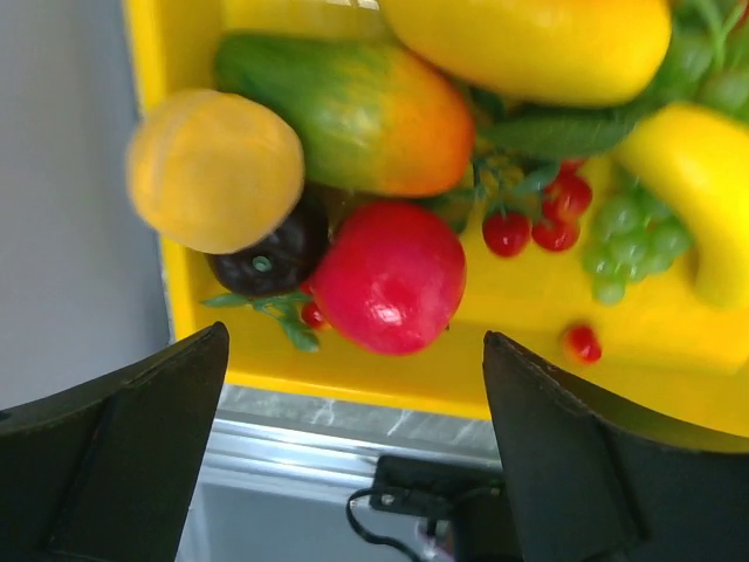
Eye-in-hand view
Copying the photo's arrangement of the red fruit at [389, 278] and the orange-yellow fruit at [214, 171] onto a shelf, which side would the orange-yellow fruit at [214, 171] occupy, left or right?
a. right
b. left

b

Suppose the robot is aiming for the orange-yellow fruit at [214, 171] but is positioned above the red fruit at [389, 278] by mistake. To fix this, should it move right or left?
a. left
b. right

a

